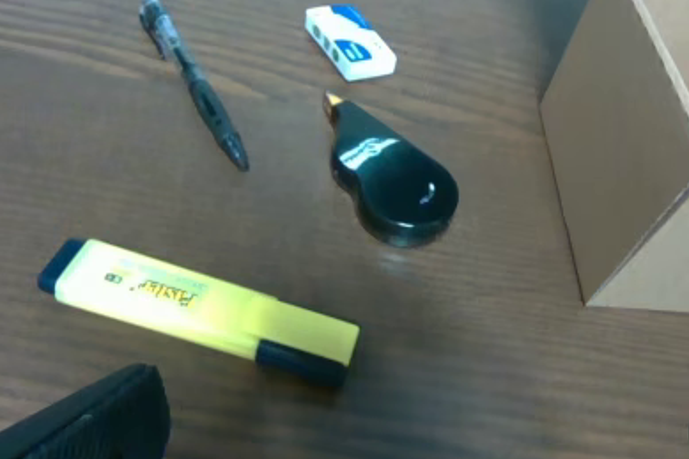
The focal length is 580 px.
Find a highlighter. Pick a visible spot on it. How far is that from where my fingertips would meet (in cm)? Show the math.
Where the fingertips would meet: pixel (421, 399), depth ≈ 9.5 cm
Highlighter: pixel (100, 277), depth ≈ 20.6 cm
Ahead = object depth − fingertip depth = 20.6 − 9.5 = 11.1 cm
Right of the fingertips ≈ -11.7 cm
Down from the fingertips ≈ -0.4 cm
Distance = √(ahead² + right² + down²) = √(11.1² + (-11.7)² + (-0.4)²) = 16.1 cm
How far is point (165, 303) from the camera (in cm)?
20.6
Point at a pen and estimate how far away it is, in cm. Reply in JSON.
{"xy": [156, 20], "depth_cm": 30.7}
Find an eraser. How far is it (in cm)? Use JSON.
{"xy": [356, 50], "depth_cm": 31.5}
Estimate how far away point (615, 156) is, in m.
0.250
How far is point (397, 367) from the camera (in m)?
0.225
